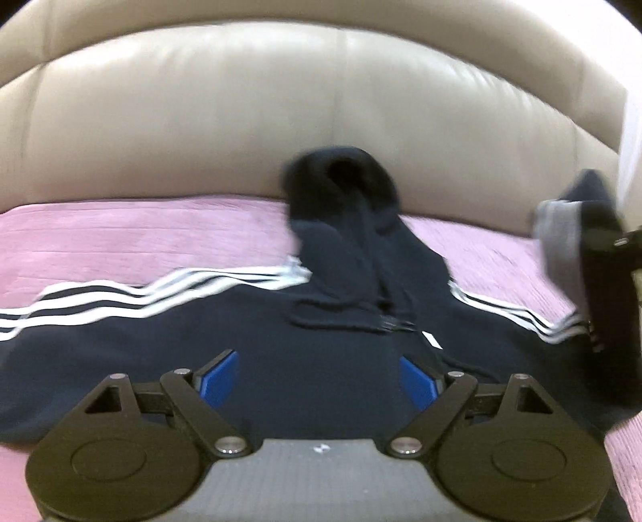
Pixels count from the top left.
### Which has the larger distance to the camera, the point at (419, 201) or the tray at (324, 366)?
Tray not visible

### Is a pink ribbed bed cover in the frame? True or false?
True

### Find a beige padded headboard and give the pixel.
(280, 120)

